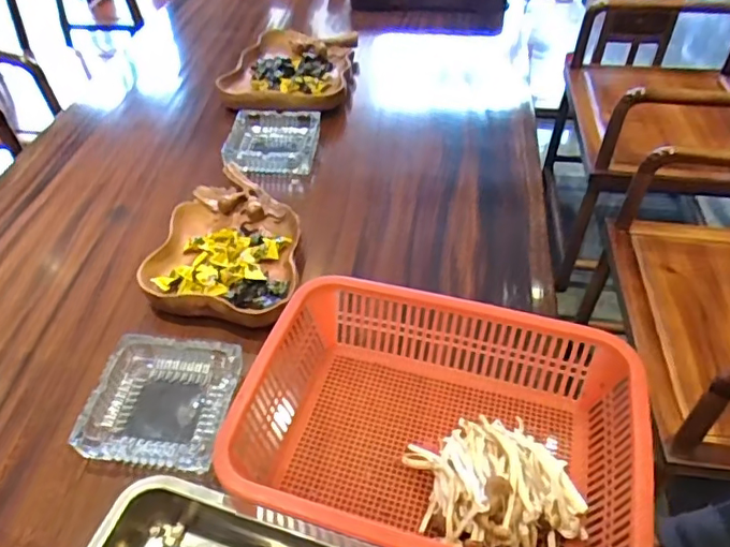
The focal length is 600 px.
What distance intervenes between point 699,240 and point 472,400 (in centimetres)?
88.9

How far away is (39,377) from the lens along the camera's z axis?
709 millimetres

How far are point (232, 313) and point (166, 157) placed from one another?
466 millimetres

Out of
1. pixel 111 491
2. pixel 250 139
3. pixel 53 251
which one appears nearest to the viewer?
pixel 111 491

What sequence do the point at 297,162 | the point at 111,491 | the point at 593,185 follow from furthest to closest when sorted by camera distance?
1. the point at 593,185
2. the point at 297,162
3. the point at 111,491

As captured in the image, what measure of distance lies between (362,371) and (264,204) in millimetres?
326

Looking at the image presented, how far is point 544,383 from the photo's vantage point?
2.228 feet

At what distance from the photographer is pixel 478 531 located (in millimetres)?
537

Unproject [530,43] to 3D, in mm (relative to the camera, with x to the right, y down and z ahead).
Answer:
(635, -884, 2328)

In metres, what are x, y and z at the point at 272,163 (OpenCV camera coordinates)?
(-0.153, -0.181, 0.979)

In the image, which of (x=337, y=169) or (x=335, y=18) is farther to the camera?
(x=335, y=18)

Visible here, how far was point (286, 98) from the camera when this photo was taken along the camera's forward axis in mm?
1106

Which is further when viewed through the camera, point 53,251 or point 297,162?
point 297,162

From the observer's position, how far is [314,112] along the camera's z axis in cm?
106.8

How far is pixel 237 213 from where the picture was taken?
2.923ft

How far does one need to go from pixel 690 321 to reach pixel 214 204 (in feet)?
3.013

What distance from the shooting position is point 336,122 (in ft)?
3.941

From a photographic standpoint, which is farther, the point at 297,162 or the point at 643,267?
the point at 643,267

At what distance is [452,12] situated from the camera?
1457 mm

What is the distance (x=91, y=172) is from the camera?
1030mm

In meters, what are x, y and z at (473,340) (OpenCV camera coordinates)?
(0.122, 0.075, 0.678)

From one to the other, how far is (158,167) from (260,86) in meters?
0.284

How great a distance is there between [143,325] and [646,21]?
2099 mm
